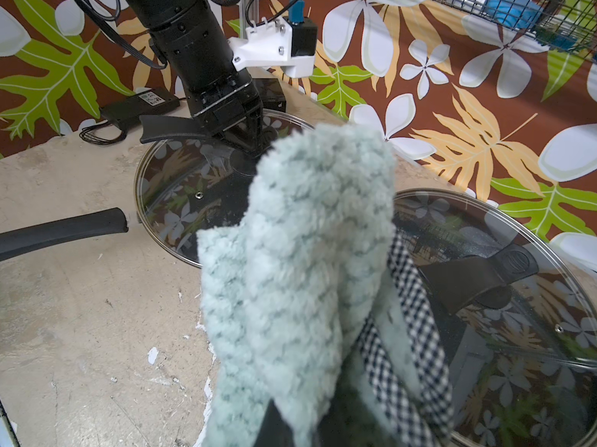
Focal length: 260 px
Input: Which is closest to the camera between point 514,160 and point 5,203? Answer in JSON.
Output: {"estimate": "point 5,203"}
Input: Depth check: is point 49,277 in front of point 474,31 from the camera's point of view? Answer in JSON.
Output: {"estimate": true}
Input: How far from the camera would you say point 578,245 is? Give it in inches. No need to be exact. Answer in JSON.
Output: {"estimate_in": 20}
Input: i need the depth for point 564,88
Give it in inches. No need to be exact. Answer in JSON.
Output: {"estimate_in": 16}
